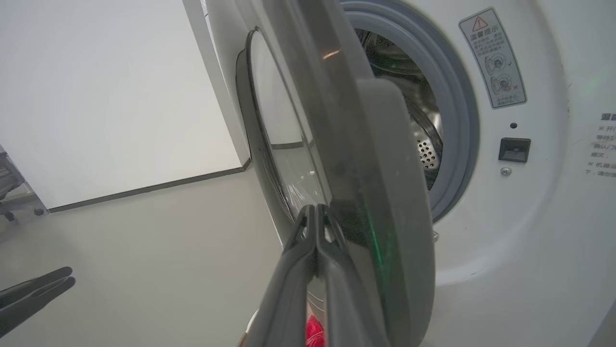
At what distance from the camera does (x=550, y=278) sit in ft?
0.66

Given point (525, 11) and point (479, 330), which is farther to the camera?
point (479, 330)

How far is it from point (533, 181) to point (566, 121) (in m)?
0.06

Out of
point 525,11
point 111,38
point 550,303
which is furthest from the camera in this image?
point 111,38

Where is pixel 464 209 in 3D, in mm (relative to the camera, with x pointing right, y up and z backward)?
(172, -39, -255)

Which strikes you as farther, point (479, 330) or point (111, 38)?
point (111, 38)

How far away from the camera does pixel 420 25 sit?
0.683 feet

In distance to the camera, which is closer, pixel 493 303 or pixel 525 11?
pixel 525 11

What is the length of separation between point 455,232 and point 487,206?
0.05 metres

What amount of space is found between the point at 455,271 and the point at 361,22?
0.30 meters

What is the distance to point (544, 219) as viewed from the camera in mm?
189

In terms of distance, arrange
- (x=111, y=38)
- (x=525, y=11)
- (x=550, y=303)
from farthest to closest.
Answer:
(x=111, y=38) → (x=550, y=303) → (x=525, y=11)

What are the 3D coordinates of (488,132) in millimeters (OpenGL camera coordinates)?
(164, 37, -208)

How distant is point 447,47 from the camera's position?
0.666ft

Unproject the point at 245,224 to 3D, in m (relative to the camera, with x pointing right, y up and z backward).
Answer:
(-0.264, -0.219, -1.011)

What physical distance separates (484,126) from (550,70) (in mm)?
62

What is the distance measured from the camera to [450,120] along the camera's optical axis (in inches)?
8.80

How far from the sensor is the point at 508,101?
18.8cm

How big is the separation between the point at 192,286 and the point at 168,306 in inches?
3.17

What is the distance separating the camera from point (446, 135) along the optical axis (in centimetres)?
23.3

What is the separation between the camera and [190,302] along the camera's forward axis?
682 mm

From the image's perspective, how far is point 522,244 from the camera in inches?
8.23

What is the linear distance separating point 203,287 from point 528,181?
0.82 meters
